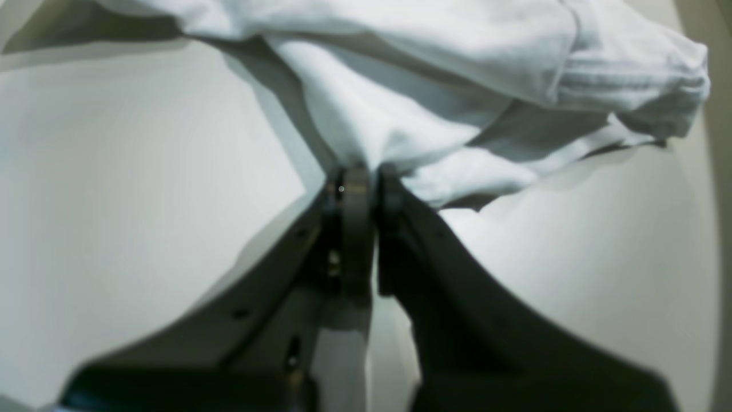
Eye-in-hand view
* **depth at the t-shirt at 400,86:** 12.9 centimeters
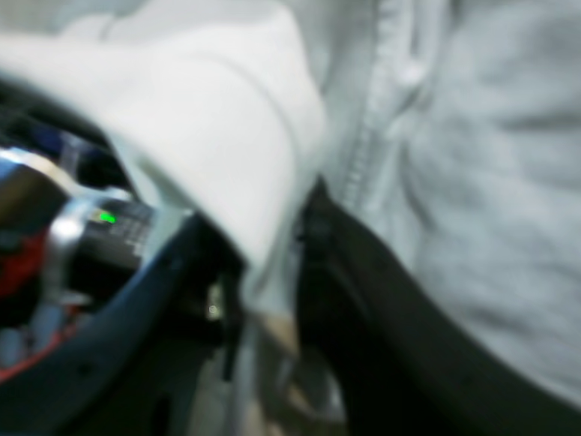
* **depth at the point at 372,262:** 7.9 centimeters
